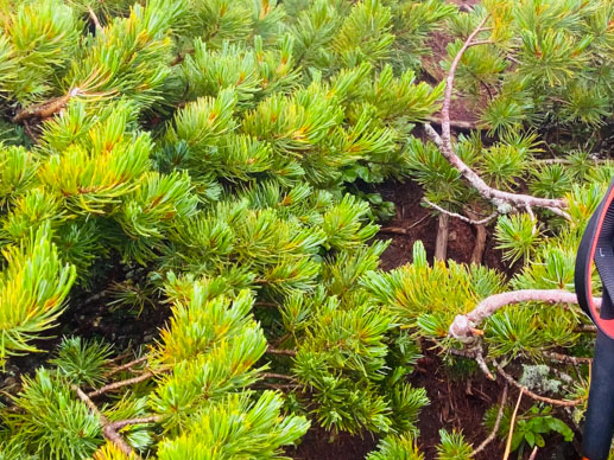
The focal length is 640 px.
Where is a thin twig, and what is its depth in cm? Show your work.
Location: (464, 168)
Opposite edges: (445, 71), (513, 209)
Size in pixels = √((513 − 445)² + (209 − 71)²) = 154 px
Actual size ≈ 19.3 cm
Distance = focal length × actual size ÷ size in pixels = 640 × 19.3 ÷ 154 = 80.2 cm
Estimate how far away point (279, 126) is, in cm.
74.9
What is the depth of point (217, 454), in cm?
46.4
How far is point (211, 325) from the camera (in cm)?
54.4
